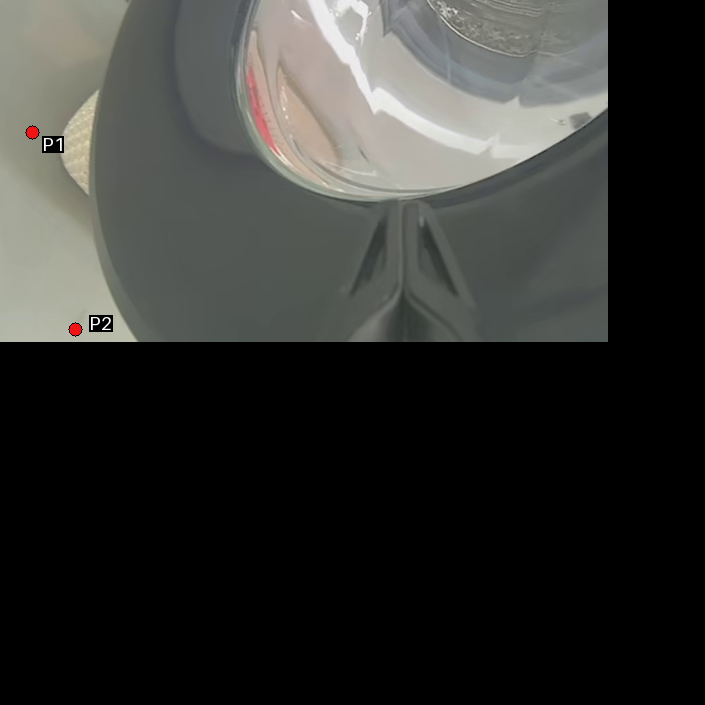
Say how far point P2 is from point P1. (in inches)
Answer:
The distance from point P2 to point P1 is 7.7 inches.
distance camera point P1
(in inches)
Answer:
The distance from the camera to point P1 is 21.1 inches.
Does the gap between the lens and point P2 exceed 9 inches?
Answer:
Yep
